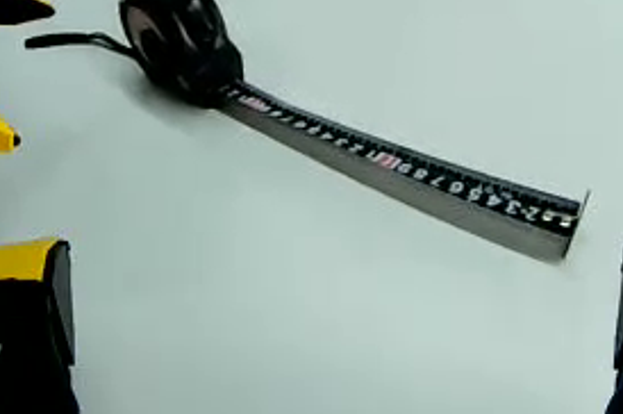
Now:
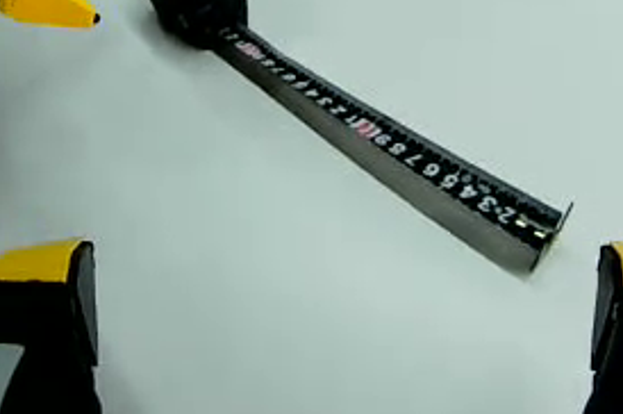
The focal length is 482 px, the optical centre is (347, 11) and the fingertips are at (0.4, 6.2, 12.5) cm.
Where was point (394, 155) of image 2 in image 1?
[419, 180]
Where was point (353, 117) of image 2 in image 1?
[372, 152]
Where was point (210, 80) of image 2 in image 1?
[217, 135]
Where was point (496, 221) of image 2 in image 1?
[525, 220]
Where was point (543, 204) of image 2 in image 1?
[561, 198]
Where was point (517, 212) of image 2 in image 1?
[541, 210]
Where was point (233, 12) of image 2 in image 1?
[228, 70]
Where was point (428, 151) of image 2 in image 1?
[449, 171]
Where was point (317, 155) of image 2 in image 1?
[342, 192]
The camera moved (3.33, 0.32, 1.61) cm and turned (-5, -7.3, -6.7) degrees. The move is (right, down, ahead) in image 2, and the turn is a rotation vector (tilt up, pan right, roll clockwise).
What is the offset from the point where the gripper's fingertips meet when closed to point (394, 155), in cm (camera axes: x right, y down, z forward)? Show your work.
In image 1: (419, 180)
Lens distortion: small
Corrected for the turn = (419, 180) rotated by (5, 7.3, 6.7) degrees = (462, 148)
Disparity in x = 462 - 394 = 68 px
Pixels from centre = 462 - 347 = 115 px
Depth = (focal length * move right - pixels from centre * move ahead) / disparity = (482 * 3.33 - 115 * 1.61) / 68 = (1605.06 - 185.15) / 68 = 1419.91 / 68 = 20.9 cm
Right of the camera: about 2.1 cm
Down from the camera: about 6.5 cm
From the fingertips = (right, down, depth) - fingertips = (2.1, 6.5, 20.9) - (0.4, 6.2, 12.5) = (1.7, 0.3, 8.4) cm
Would the fingertips close on that exact spot? no
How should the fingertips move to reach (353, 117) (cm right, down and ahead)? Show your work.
In image 1: (372, 152)
Lens distortion: small
Corrected for the turn = (372, 152) rotated by (5, 7.3, 6.7) degrees = (419, 114)
Disparity in x = 419 - 353 = 66 px
Pixels from centre = 419 - 347 = 72 px
Depth = (focal length * move right - pixels from centre * move ahead) / disparity = (482 * 3.33 - 72 * 1.61) / 66 = (1605.06 - 115.92) / 66 = 1489.14 / 66 = 22.6 cm
Right of the camera = (x - centre x) * depth / focal length = (353 - 347) * 22.6 / 482 = 0.3 cm
Down from the camera = (y - centre y) * depth / focal length = (117 - 11) * 22.6 / 482 = 5.0 cm
From the fingertips = (right, down, depth) - fingertips = (0.3, 5.0, 22.6) - (0.4, 6.2, 12.5) = (-0.1, -1.2, 10.1) cm
Would the fingertips close on that exact spot? no
